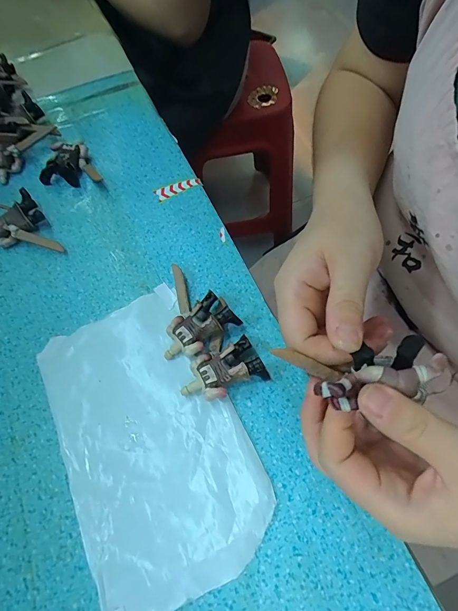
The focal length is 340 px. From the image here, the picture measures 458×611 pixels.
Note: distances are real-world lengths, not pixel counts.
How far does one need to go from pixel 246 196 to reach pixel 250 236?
1.210 feet

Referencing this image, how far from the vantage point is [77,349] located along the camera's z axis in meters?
0.27

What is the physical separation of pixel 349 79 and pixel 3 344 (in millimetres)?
383

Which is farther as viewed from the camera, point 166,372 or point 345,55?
point 345,55

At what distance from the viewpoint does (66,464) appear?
0.754 ft

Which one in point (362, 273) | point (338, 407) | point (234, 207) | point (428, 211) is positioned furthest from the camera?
point (234, 207)

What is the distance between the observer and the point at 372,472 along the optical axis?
16.4 centimetres

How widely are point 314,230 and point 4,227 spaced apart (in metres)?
0.27

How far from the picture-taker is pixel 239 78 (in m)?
0.71

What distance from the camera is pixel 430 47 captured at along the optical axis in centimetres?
20.8

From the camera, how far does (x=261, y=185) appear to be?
53.47 inches

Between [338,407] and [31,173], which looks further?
[31,173]

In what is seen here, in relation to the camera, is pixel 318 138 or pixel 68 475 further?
pixel 318 138

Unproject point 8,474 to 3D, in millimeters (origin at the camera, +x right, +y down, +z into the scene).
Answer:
(-150, 115, 229)

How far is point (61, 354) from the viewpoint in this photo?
265mm

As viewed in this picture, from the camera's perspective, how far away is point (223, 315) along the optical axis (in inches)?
9.94

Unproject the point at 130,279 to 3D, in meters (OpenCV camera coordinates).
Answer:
(-0.086, -0.023, 0.293)

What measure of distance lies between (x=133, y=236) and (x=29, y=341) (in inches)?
4.87

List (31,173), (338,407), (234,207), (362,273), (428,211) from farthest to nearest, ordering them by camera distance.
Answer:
(234,207)
(31,173)
(428,211)
(362,273)
(338,407)

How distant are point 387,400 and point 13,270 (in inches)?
12.20

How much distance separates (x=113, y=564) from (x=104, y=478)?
48 mm

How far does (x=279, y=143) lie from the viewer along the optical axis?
0.84 meters

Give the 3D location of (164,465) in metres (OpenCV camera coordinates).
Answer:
(-0.044, 0.108, 0.226)
